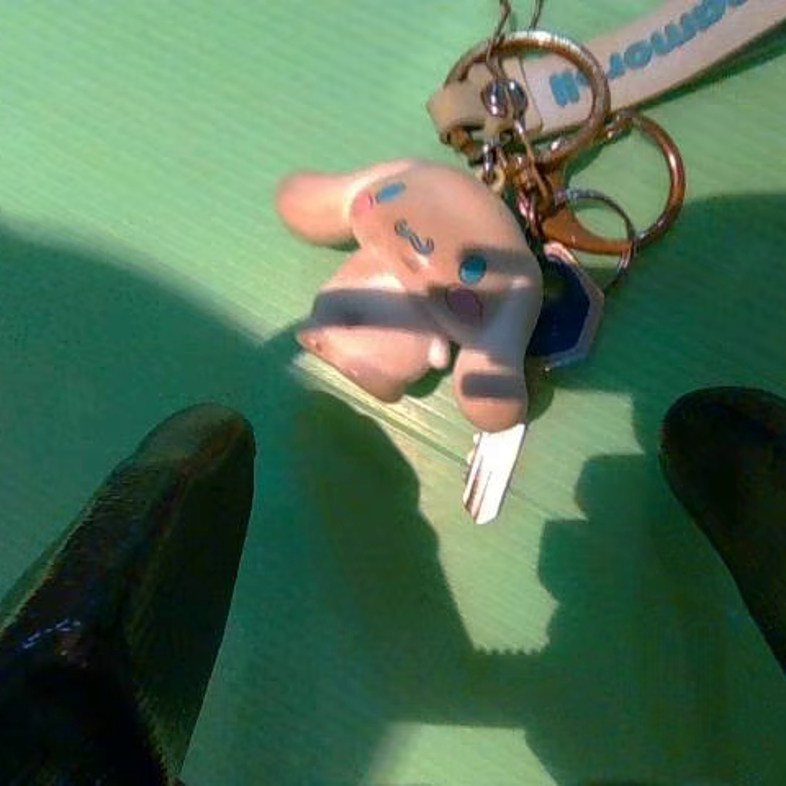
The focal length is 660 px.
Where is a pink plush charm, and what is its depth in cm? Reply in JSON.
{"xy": [420, 275], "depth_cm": 9.9}
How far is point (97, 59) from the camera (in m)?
0.133
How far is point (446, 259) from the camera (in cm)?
9.8
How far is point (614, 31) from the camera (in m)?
0.105
